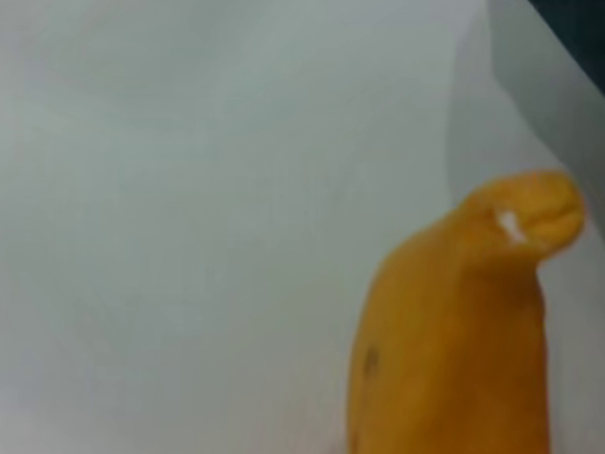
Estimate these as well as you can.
For this image, determine the depth of the surface at 206,314. Give it in cm. Return JSON.
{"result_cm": 23.7}
distance from camera to the surface at 346,179 (cm)? Return JSON.
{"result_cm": 25.5}
What's the z-distance of the surface at 58,3 from the camera (cm)? Return JSON.
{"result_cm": 24.9}
